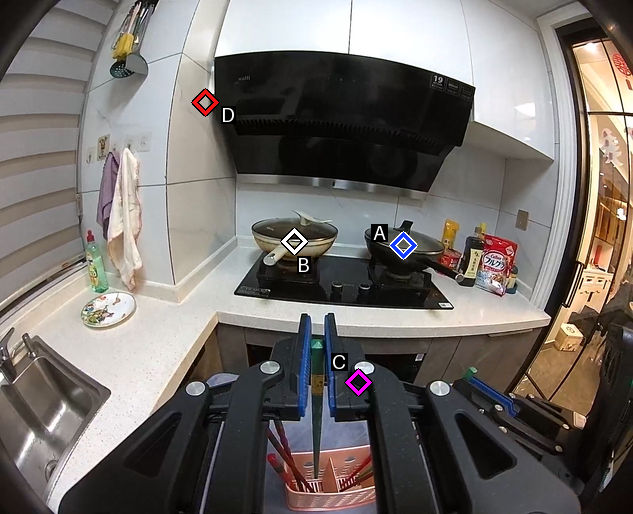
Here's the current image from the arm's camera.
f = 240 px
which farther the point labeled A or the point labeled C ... point labeled A
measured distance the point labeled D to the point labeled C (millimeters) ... 897
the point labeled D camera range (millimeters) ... 643
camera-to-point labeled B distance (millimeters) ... 781
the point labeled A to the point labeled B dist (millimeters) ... 369
